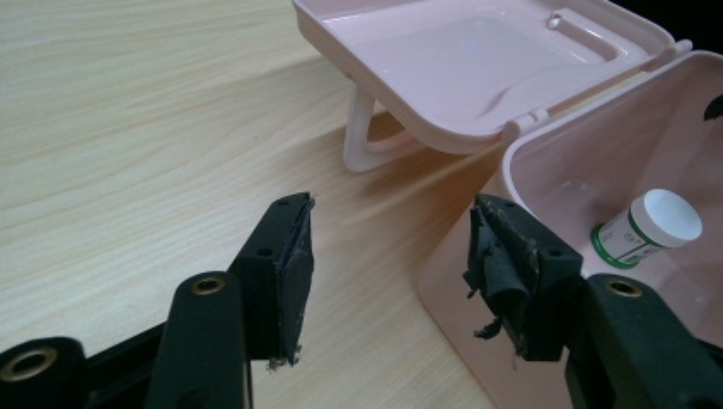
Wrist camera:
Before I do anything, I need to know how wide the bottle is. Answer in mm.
37 mm
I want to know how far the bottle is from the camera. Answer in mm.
247 mm
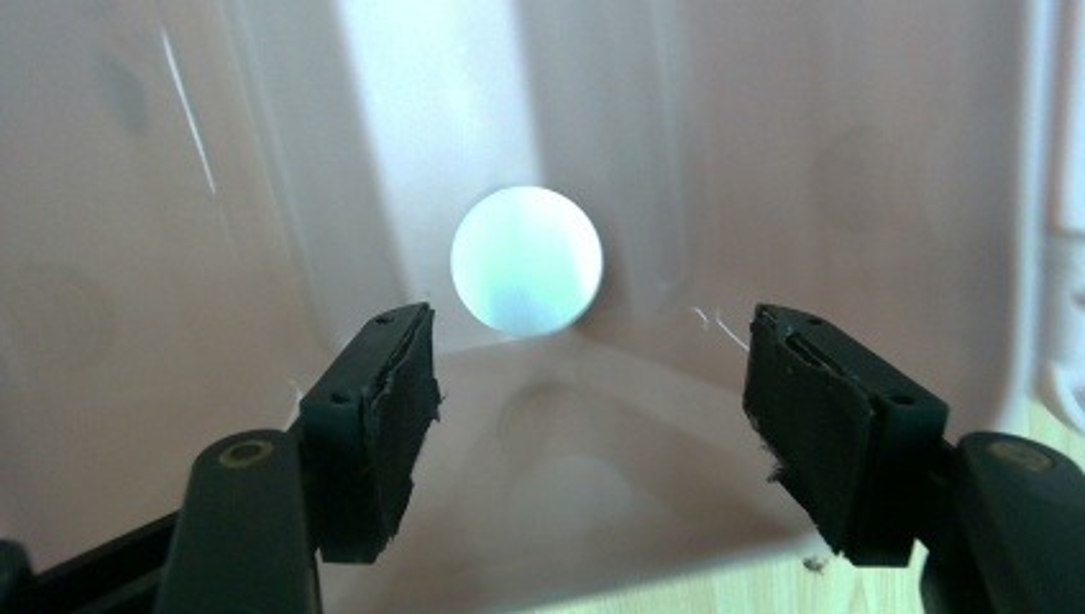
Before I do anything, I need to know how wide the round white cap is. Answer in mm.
39 mm
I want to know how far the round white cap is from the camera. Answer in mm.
143 mm
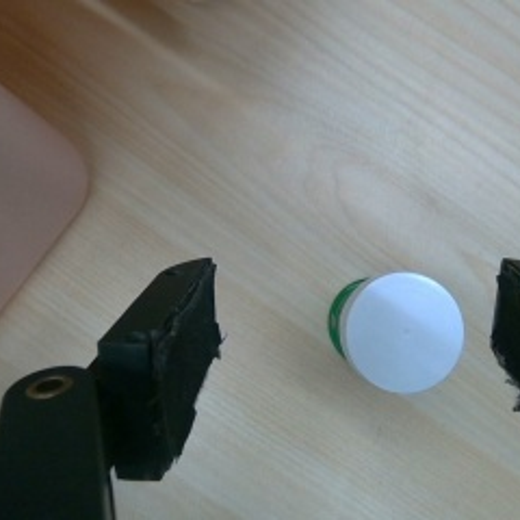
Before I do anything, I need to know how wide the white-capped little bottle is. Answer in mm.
40 mm
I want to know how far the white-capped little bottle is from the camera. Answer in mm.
153 mm
